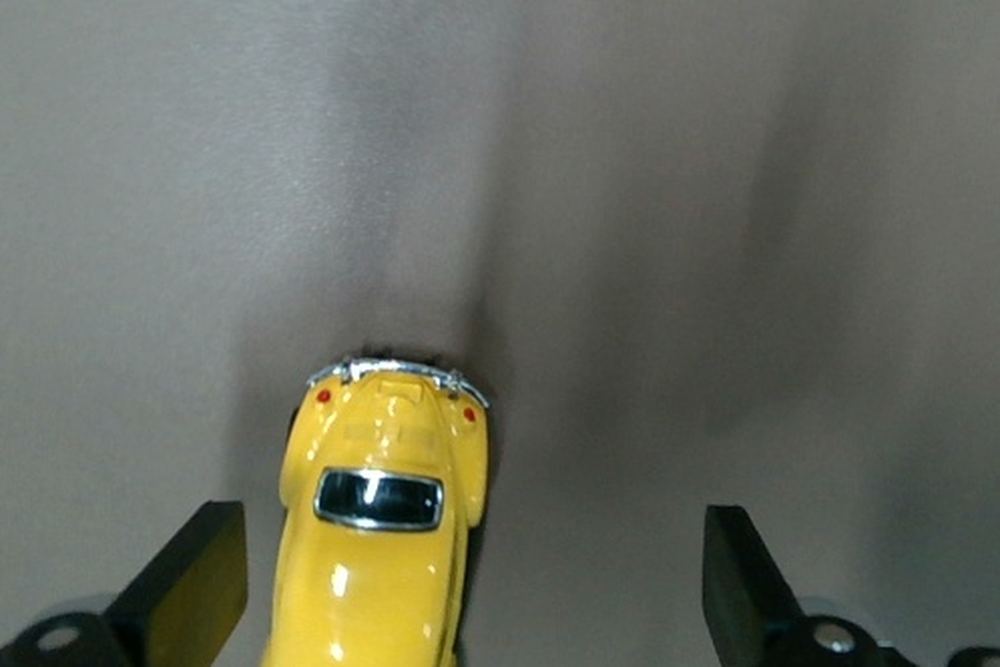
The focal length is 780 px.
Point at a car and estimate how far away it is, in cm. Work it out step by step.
Location: (384, 477)
Edge pixels: (286, 525), (467, 547)
Size in the image = √((467 − 286)² + (547 − 525)²) = 182 px
Physical size ≈ 3.8 cm
Distance from the camera = focal length × physical size / size in the image = 780 × 3.8 / 182 = 16.3 cm
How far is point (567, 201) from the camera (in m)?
0.183
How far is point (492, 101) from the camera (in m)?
0.178
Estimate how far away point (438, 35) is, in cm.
17.5
